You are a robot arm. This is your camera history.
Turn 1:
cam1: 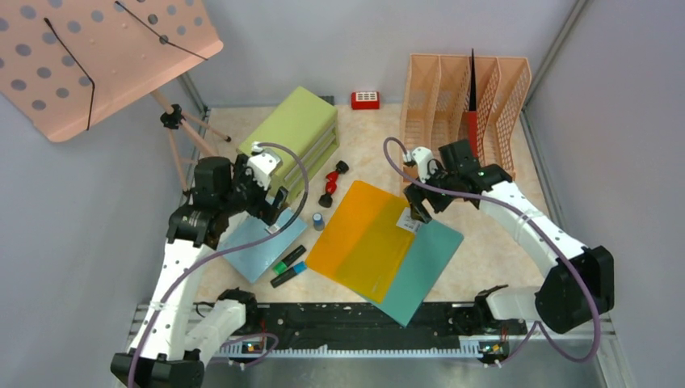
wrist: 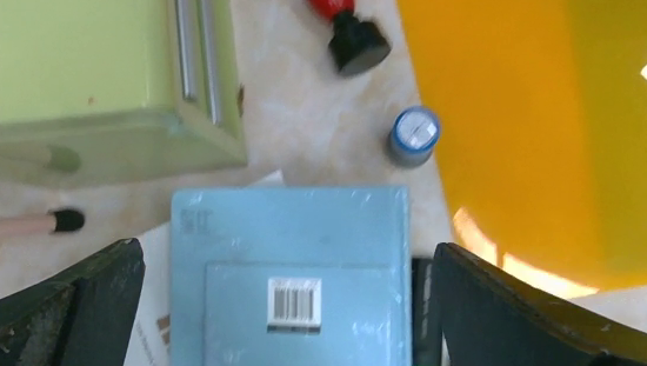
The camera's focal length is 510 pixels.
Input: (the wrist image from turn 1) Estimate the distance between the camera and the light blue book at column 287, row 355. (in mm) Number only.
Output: 305
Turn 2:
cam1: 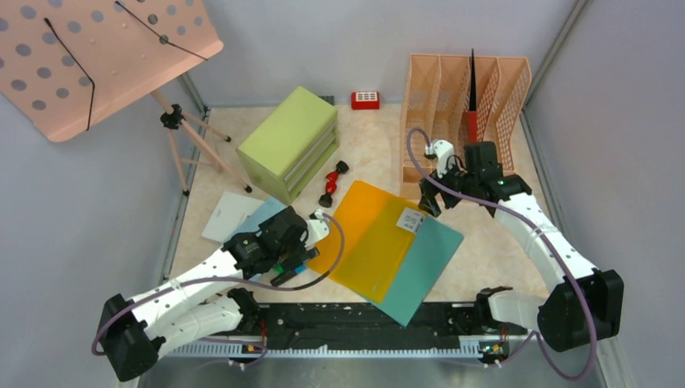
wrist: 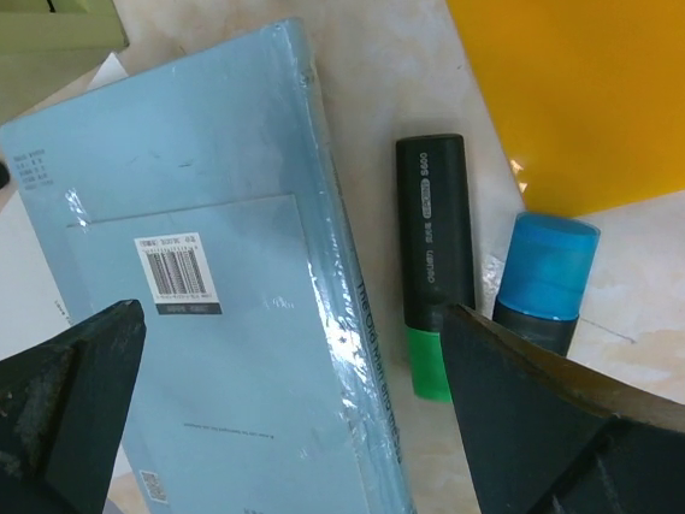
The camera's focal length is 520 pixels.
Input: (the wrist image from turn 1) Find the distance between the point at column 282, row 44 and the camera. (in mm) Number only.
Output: 386
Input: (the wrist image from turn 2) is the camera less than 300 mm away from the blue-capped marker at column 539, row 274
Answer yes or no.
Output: yes
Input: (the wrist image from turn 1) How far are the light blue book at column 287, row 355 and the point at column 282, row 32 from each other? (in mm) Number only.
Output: 234
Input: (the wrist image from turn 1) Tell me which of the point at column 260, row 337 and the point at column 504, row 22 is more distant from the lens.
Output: point at column 504, row 22
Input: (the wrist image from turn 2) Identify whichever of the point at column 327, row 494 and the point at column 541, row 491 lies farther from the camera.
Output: point at column 327, row 494
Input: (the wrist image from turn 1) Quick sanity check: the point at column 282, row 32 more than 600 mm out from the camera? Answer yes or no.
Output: no
